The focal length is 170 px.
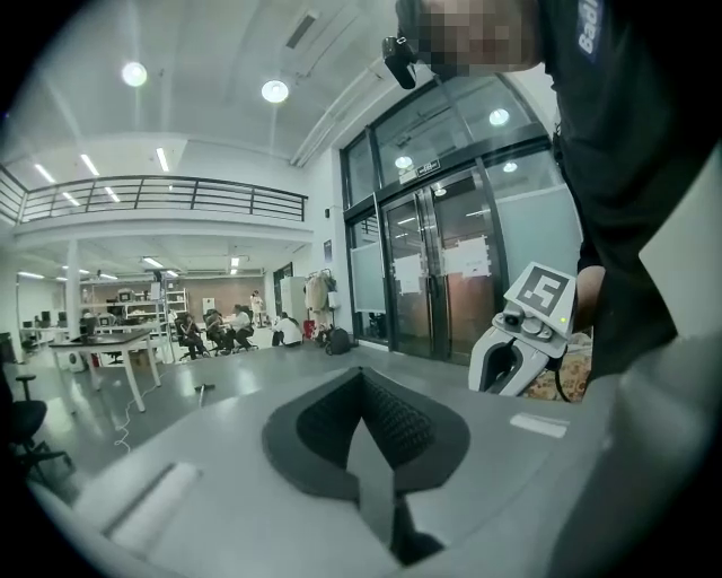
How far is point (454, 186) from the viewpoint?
1883 mm

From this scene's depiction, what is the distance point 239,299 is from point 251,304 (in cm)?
55.9

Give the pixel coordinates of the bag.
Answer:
(371, 480)

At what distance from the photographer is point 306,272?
4535mm

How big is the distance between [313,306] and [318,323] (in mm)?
508

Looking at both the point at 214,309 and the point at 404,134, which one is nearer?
the point at 404,134

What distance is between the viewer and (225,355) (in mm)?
2904

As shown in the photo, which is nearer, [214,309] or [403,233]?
[403,233]

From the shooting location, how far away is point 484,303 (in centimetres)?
175.8

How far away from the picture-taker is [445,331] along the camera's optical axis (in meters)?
2.154

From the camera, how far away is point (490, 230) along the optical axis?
1634 mm

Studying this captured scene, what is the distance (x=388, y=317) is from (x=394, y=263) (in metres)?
0.907

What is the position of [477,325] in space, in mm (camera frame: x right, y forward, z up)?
(1447, 1829, -487)

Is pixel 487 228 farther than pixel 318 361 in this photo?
No

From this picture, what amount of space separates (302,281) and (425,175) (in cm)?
363.5

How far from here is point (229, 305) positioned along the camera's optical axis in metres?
6.491

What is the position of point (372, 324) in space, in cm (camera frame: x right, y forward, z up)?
(24.3, 327.6, -75.2)

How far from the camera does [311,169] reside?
405.6 centimetres
